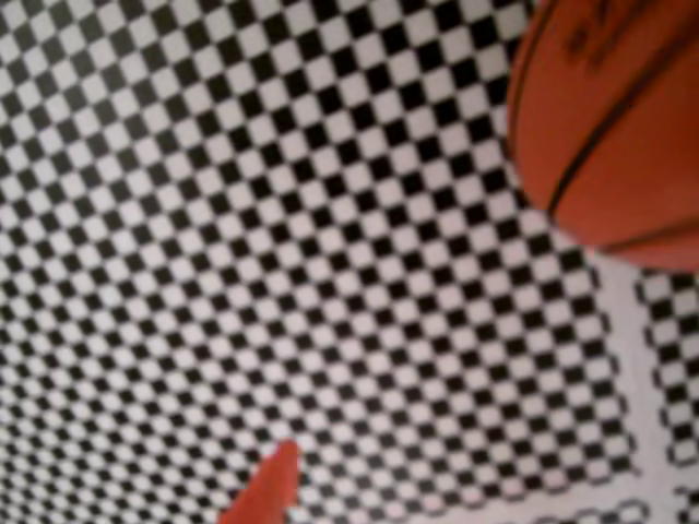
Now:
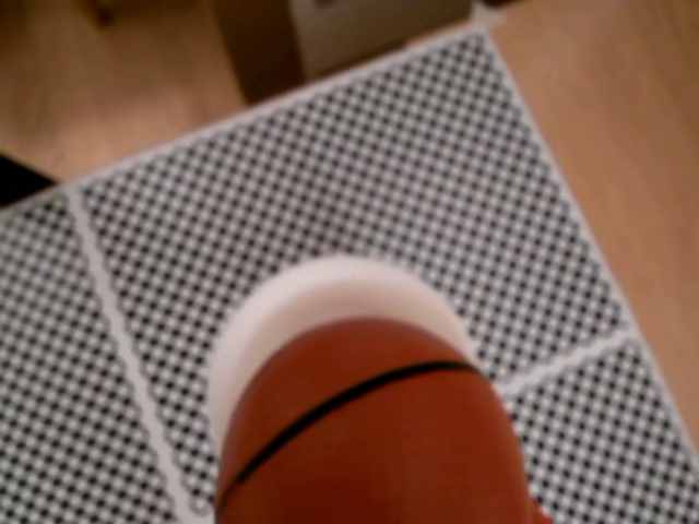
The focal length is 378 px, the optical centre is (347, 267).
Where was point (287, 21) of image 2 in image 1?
out of view
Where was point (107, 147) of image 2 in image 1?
out of view
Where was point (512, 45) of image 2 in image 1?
out of view
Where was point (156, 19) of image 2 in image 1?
out of view
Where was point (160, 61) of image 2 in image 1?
out of view
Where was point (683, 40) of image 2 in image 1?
out of view
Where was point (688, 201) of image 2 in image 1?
out of view
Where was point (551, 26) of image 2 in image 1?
out of view
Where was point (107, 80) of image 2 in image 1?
out of view
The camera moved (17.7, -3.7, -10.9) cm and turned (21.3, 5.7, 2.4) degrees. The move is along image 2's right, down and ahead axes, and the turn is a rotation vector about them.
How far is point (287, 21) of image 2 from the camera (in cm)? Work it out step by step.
Same point in image 1: out of view, so can't triangulate
Estimated depth ≈ 34.5 cm
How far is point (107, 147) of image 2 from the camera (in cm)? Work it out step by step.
Same point in image 1: out of view, so can't triangulate
Estimated depth ≈ 76.6 cm
